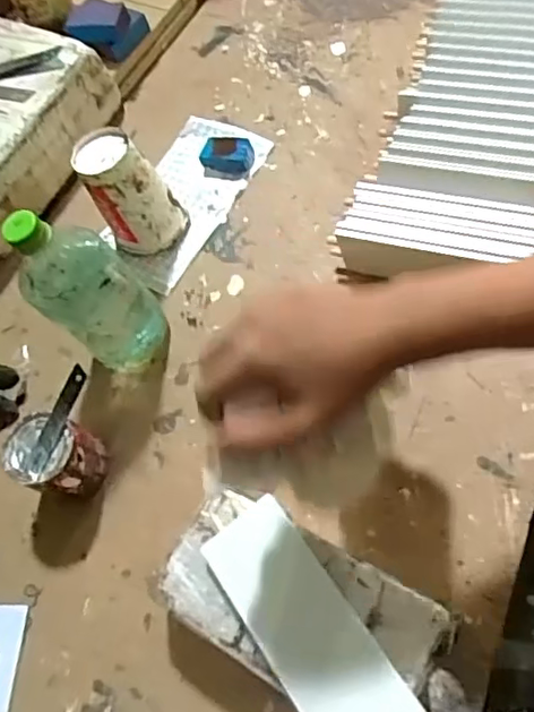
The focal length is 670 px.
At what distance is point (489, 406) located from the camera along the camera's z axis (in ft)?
1.882

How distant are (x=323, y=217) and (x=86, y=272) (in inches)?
10.49

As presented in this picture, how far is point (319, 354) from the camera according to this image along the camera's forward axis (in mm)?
375

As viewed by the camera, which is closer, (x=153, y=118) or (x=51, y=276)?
(x=51, y=276)

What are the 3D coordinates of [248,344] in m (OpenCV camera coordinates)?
(-0.010, -0.007, 0.377)

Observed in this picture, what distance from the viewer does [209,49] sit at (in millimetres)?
915

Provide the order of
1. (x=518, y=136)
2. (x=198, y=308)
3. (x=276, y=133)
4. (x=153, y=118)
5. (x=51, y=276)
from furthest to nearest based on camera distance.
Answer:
(x=153, y=118), (x=276, y=133), (x=198, y=308), (x=518, y=136), (x=51, y=276)

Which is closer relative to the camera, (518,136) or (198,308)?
(518,136)

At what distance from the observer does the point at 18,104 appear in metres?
0.775

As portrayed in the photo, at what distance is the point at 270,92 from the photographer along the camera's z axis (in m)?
0.836

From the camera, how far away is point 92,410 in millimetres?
683

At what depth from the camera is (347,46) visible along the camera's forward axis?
2.767 ft

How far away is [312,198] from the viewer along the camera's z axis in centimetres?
73.1

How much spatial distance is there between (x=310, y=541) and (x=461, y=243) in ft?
0.929

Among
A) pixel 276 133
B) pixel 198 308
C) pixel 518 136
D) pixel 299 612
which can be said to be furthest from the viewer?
pixel 276 133

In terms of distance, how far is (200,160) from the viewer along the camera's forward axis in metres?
0.781

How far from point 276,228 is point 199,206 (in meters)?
0.108

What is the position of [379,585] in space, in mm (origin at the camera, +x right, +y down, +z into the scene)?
(79, 160, 478)

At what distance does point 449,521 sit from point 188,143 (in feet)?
1.798

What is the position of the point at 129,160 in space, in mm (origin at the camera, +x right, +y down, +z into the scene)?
(-136, -194, 656)

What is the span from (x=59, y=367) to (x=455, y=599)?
45.3cm

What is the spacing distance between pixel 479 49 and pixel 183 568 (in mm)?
610

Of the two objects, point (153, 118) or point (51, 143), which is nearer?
point (51, 143)
